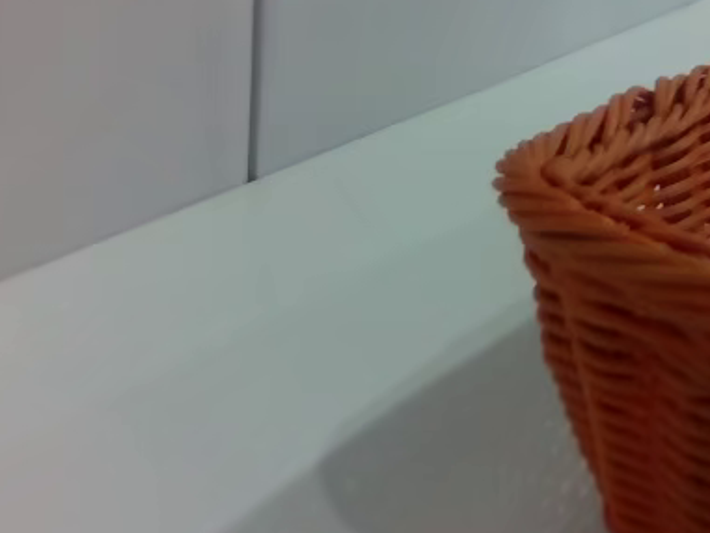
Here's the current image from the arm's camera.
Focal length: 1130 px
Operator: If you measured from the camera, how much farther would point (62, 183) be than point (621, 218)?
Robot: about 184 millimeters
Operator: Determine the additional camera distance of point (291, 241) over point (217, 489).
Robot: about 148 millimeters
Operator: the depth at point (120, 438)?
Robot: about 431 millimeters
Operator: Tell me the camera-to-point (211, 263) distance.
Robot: about 539 millimeters
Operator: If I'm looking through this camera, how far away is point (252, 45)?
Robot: about 559 millimeters
